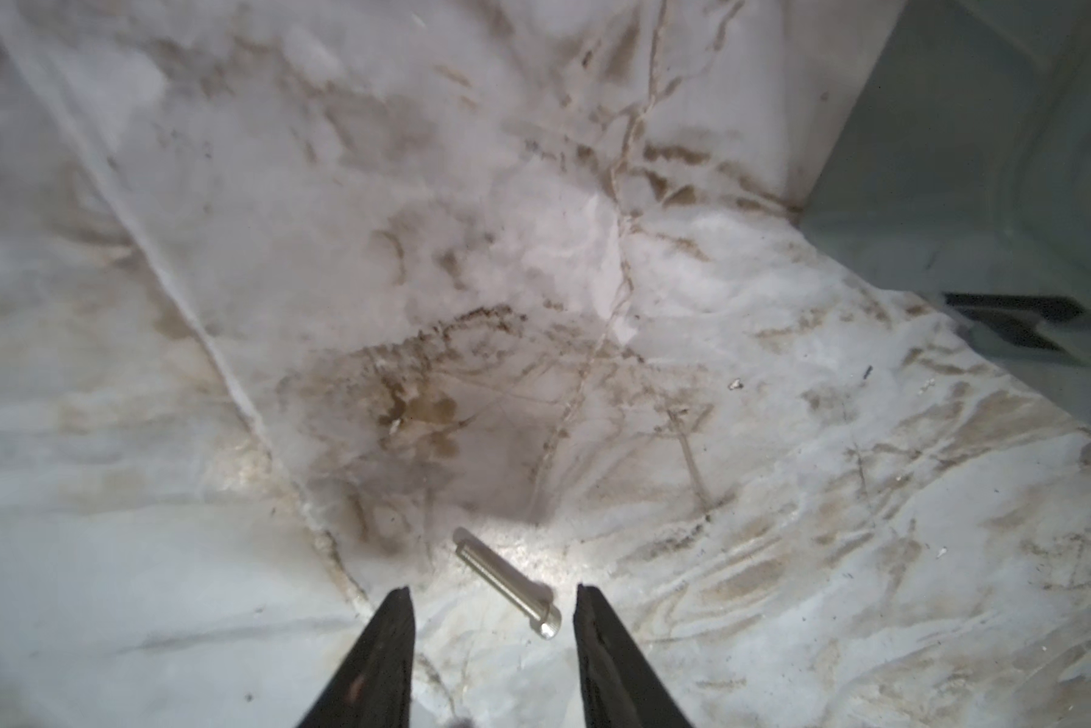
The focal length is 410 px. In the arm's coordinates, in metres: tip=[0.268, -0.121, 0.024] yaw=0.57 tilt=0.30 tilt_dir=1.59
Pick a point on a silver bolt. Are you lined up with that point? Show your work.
Silver bolt: at (496, 571)
Going straight down, the gripper lands at: (483, 566)
Error right in the image: about 0.003 m
Error up in the image: about -0.002 m
Image right, in the arm's axes = (cos(yaw), sin(yaw)) = (cos(0.57), sin(0.57)) = (0.842, 0.540)
Image up, in the arm's axes = (-sin(yaw), cos(yaw)) = (-0.540, 0.842)
Move = error right * image right + error up * image up = 0.003 * (0.842, 0.540) + (-0.002) * (-0.540, 0.842) = (0.004, 0.000) m
Goal = tip + move = (0.268, -0.121) + (0.004, 0.000) = (0.272, -0.121) m
Distance to move = sqrt(0.004^2 + 0.000^2) = 0.004 m
Lined up (within 0.02 m)? 0.004 < 0.02, so yes
